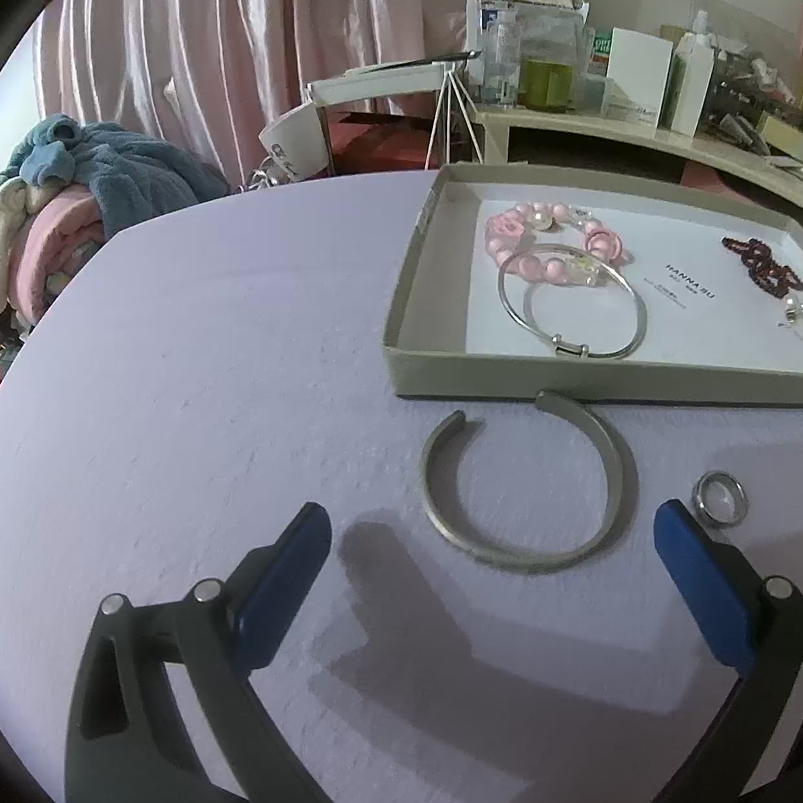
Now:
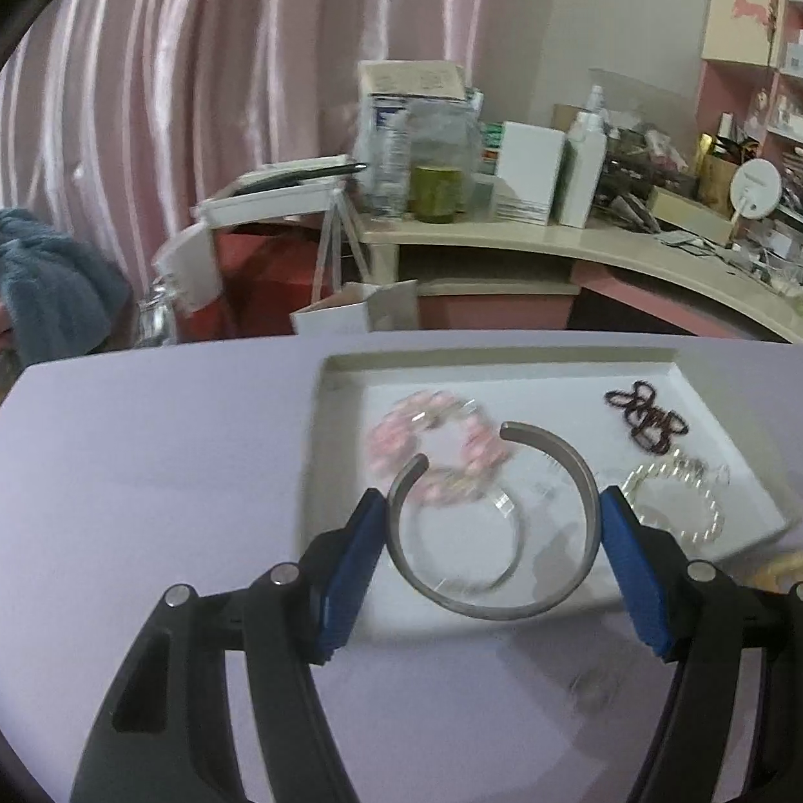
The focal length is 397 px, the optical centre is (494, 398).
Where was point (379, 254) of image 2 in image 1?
[490, 135]
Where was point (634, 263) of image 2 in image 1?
[745, 171]
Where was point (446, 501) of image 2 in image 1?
[566, 281]
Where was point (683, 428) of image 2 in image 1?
[798, 284]
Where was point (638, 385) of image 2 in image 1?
[754, 241]
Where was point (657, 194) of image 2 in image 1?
[766, 119]
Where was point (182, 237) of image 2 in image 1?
[286, 115]
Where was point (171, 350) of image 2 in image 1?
[276, 188]
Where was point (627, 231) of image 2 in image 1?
[736, 148]
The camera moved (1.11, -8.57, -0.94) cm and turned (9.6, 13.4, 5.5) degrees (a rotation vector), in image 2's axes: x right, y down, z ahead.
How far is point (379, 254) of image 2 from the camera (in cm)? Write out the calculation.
Same point in image 1: (490, 135)
Lens distortion: too large to triangulate
Depth ≈ 56.4 cm
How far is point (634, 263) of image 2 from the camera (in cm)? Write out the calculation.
Same point in image 1: (745, 171)
Lens distortion: too large to triangulate
Depth ≈ 64.2 cm
